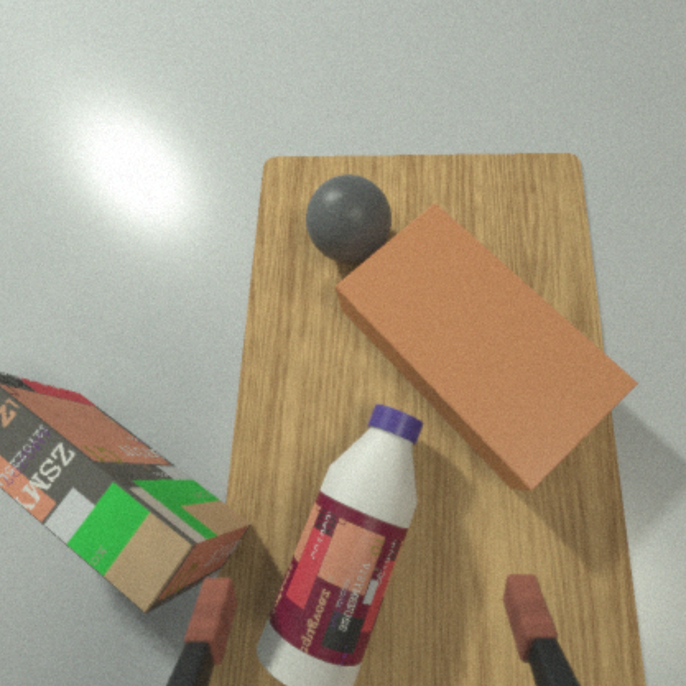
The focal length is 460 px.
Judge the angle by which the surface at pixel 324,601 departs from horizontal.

2°

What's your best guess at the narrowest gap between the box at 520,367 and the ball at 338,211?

0.7 centimeters

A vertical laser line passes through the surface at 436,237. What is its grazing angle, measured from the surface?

90°

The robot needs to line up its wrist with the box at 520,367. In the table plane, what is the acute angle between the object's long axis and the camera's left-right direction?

49°

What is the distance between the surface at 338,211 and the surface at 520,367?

14.0 centimeters

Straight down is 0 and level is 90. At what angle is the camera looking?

17°

